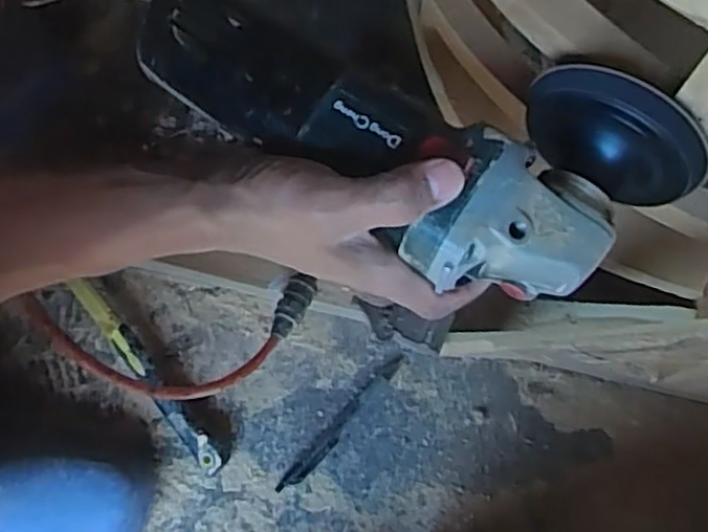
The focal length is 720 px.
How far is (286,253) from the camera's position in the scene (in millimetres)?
345

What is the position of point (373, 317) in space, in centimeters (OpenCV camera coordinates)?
(1.5, 3.9, 53.8)

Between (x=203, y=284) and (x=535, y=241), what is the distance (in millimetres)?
372

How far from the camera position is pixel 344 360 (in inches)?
24.08

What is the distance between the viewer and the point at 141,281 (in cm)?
63.0

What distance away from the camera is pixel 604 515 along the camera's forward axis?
0.581m

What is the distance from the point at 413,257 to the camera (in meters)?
0.345

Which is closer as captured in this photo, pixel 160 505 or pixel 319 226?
pixel 319 226

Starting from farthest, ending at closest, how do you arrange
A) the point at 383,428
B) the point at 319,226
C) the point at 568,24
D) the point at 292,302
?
the point at 383,428 > the point at 292,302 > the point at 568,24 > the point at 319,226

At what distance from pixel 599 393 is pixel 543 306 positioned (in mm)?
97

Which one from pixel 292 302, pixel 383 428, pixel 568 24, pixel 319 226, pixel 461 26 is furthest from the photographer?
pixel 383 428

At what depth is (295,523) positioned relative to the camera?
0.580 meters

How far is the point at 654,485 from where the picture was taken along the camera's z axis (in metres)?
0.585

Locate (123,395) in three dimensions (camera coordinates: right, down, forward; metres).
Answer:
(-0.197, 0.111, 0.613)

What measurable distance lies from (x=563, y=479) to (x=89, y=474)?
1.232 feet

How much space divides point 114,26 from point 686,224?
540 millimetres

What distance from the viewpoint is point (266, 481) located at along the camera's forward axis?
58.6cm

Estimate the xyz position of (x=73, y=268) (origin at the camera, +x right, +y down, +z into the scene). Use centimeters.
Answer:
(-13.3, 0.1, 34.4)

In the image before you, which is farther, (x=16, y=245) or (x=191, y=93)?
(x=191, y=93)

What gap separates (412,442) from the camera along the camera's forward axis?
593 millimetres

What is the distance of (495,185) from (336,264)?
3.25 inches

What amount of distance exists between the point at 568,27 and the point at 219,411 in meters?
0.403

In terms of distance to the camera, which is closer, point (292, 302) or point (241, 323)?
point (292, 302)
